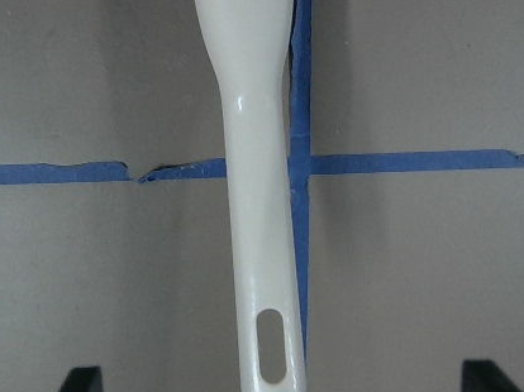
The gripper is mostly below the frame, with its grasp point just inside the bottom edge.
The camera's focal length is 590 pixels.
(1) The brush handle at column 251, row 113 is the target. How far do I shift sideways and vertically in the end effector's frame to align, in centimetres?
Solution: Shift 0.6 cm left and 7.1 cm up.
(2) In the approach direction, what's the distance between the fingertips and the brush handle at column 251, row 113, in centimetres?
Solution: Roughly 6.2 cm ahead of the tips.
